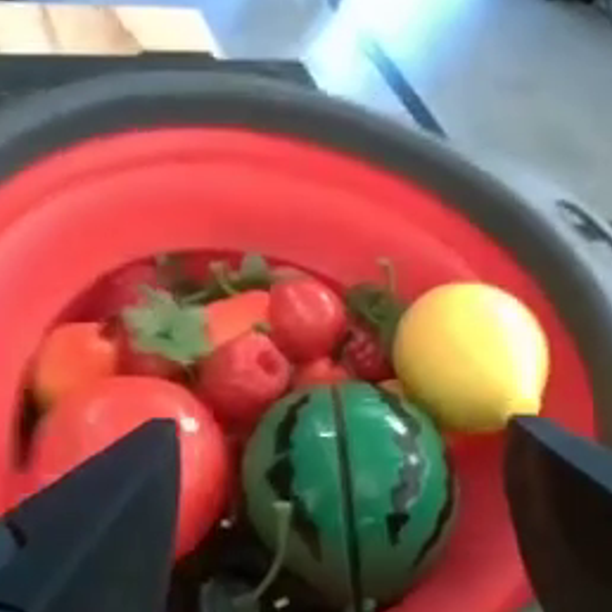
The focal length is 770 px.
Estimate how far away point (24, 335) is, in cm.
22.9
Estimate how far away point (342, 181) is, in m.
0.27
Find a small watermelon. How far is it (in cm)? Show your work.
Position in the image: (345, 459)
Opposite edges: (266, 413), (432, 559)
Size in the image = √((432 − 266)² + (559 − 413)²) = 221 px
True size ≈ 5.5 cm
Distance from the camera = focal length × true size / size in the image = 770 × 5.5 / 221 = 19.2 cm
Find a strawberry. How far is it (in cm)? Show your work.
Position in the image: (245, 368)
Opposite edges: (212, 408), (274, 346)
Size in the image = √((274 − 212)² + (408 − 346)²) = 88 px
True size ≈ 2.4 cm
Distance from the camera = focal length × true size / size in the image = 770 × 2.4 / 88 = 21.0 cm
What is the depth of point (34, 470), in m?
0.20
